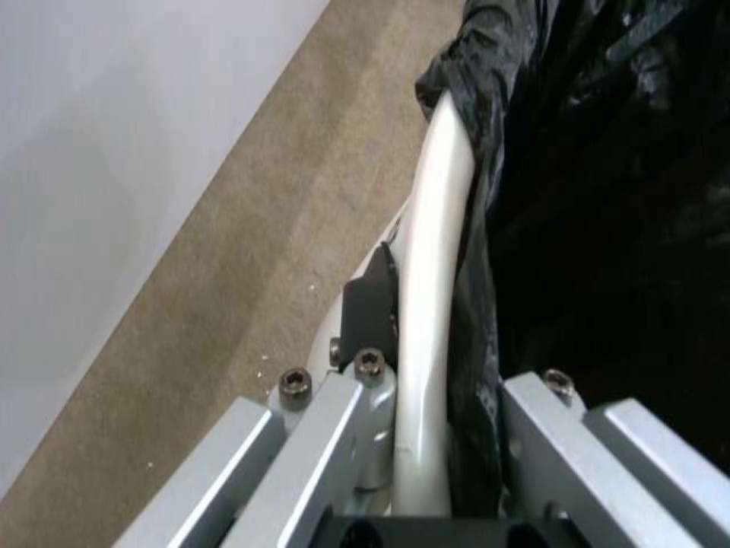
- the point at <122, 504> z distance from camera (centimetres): 41.9
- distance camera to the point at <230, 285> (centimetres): 56.1
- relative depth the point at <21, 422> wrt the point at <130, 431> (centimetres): -7.4
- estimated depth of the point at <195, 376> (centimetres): 49.7
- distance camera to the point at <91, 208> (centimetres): 35.5
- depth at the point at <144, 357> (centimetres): 48.1
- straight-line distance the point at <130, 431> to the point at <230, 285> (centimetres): 19.1
